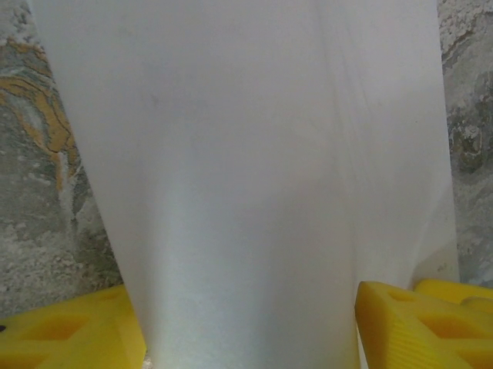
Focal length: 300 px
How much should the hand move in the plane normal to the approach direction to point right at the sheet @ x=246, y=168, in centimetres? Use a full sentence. The in-plane displacement from the gripper axis to the sheet @ x=246, y=168 amounts to 0.2 cm left and 4.0 cm up.
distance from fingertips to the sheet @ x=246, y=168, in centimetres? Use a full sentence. Distance from the claw tips to the sheet @ x=246, y=168 is estimated at 4.1 cm.
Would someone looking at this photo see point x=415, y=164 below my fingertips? No.
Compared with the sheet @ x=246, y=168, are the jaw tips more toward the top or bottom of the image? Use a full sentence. The jaw tips are nearer the bottom of the image than the sheet @ x=246, y=168.
